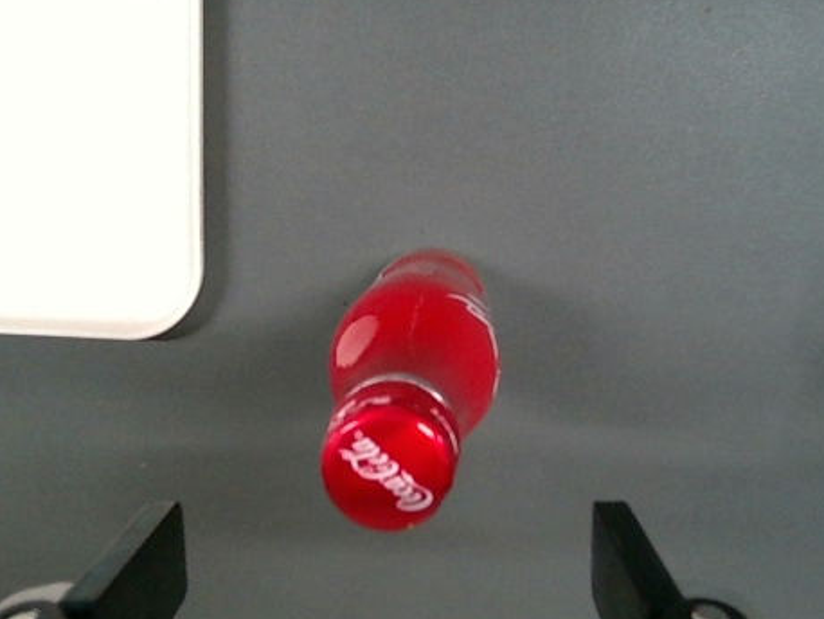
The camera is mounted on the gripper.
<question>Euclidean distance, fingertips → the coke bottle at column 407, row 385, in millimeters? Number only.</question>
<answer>32</answer>
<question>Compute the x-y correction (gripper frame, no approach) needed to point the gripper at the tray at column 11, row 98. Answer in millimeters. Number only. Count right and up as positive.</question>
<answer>-178, 114</answer>
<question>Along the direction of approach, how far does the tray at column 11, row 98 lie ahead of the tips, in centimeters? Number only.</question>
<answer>17.1</answer>
